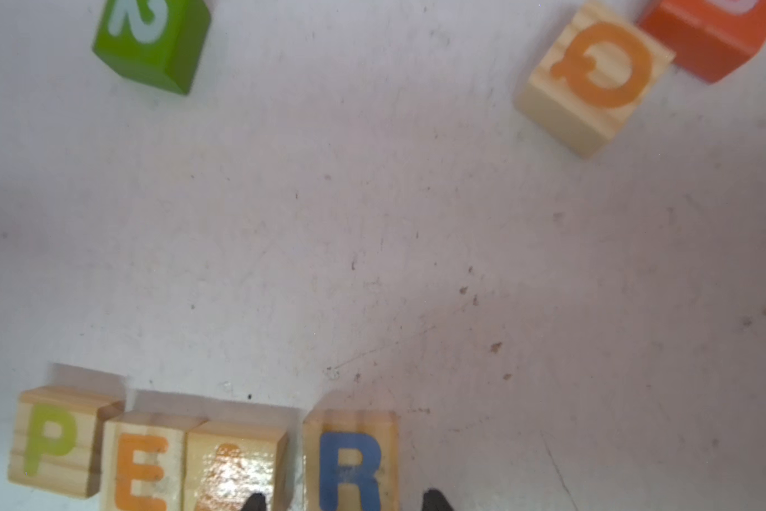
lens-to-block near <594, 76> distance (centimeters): 11.2
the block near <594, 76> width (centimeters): 3.0
